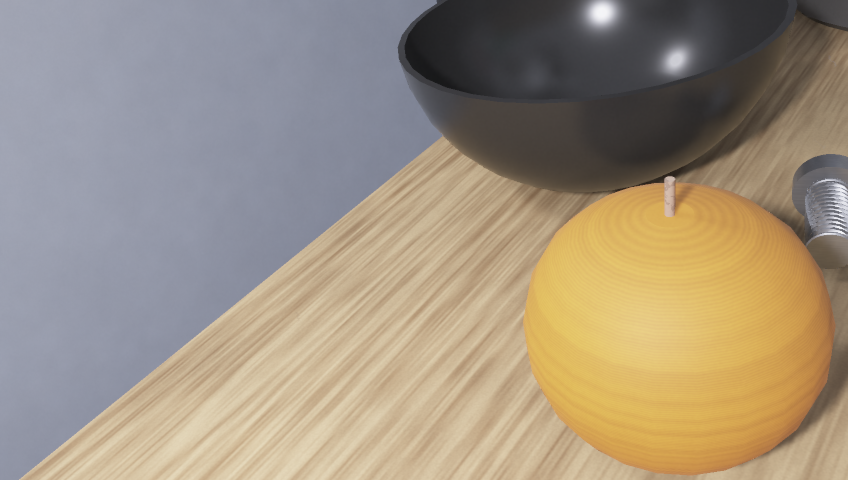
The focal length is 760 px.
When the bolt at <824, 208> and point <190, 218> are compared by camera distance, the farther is point <190, 218>.
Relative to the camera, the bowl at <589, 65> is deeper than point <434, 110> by 3.7 inches.
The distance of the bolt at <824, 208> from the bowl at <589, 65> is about 6.5 inches.
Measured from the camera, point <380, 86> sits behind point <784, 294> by 27.3 inches.
